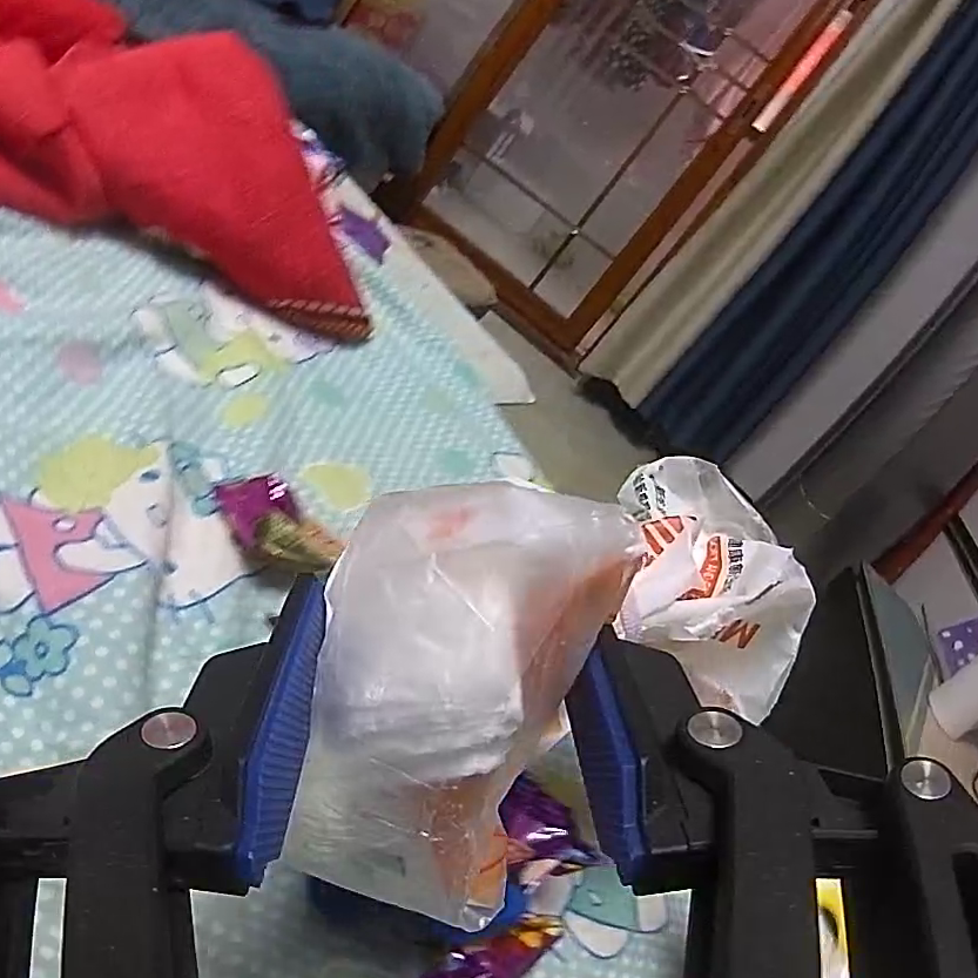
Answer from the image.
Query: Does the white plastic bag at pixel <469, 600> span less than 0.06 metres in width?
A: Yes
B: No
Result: A
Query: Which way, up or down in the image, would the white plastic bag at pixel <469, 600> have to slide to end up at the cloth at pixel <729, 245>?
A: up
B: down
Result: A
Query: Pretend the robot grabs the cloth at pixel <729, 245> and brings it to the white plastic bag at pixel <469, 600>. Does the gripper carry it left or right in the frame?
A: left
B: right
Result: A
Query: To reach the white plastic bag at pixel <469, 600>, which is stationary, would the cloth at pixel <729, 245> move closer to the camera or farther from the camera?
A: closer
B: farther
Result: A
